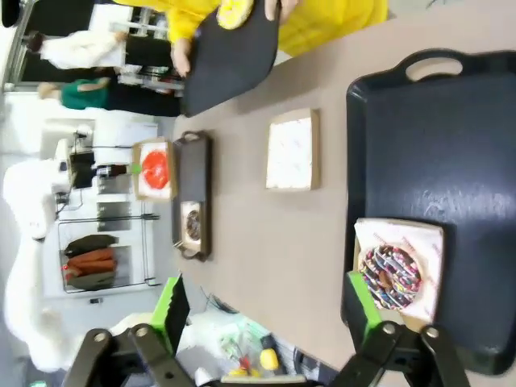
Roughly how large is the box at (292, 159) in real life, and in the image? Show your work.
Real size: about 15.0 cm
Edges: (292, 110), (292, 191)
Apparent size = 191 - 110 = 81 px
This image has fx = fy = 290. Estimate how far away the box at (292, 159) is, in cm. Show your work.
Depth = focal length * real size / apparent size = 290 * 15.0 / 81 = 53.7 cm
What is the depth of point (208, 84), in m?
0.555
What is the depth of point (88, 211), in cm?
364.8
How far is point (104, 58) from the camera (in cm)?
172.5
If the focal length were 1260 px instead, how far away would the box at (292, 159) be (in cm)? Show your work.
Depth = focal length * real size / apparent size = 1260 * 15.0 / 81 = 233.3 cm
